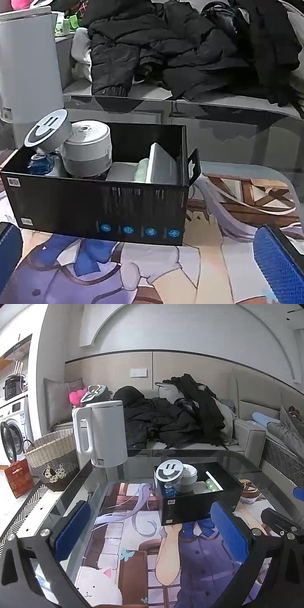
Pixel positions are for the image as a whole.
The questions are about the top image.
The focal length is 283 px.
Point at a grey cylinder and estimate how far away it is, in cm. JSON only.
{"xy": [87, 151], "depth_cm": 28.4}
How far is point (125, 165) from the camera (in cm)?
33.5
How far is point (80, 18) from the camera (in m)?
1.217
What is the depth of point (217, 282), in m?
0.216
